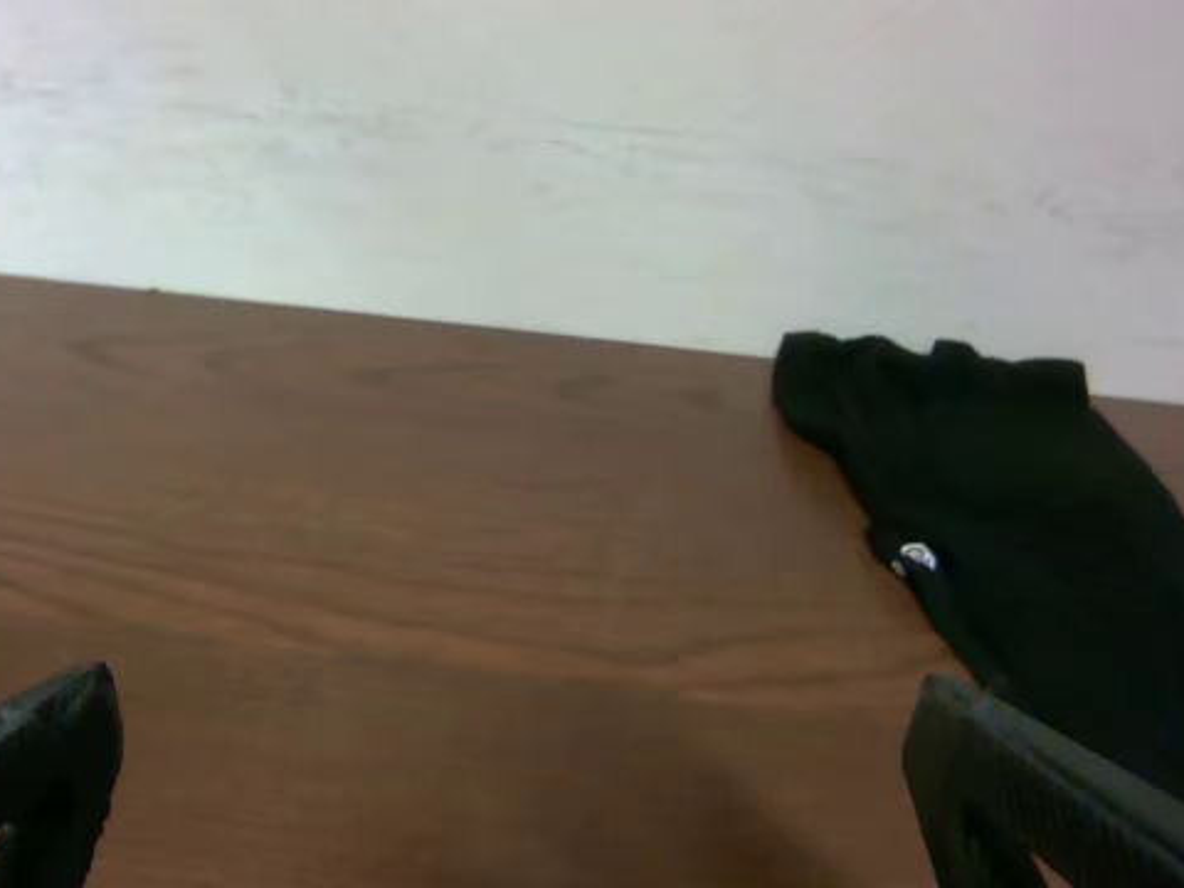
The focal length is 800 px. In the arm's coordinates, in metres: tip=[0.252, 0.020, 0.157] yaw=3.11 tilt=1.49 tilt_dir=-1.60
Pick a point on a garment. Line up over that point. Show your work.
Garment: at (1121, 615)
Where the gripper would land: below the picture
Gap right in the picture ~ 0.283 m
Gap up in the picture ~ 0.219 m
Picture right, in the arm's axes = (cos(yaw), sin(yaw)) = (cos(3.11), sin(3.11)) = (-1.000, 0.032)
Picture up, in the arm's axes = (-sin(yaw), cos(yaw)) = (-0.032, -1.000)
Move = gap right * picture right + gap up * picture up = 0.283 * (-1.000, 0.032) + 0.219 * (-0.032, -1.000) = (-0.290, -0.210) m
Target = tip + move = (0.252, 0.020) + (-0.290, -0.210) = (-0.038, -0.190) m
Length of the move = sqrt((-0.290)**2 + (-0.210)**2) = 0.358 m
Lined up to begin with (within 0.02 m)? 0.358 >= 0.02, so no
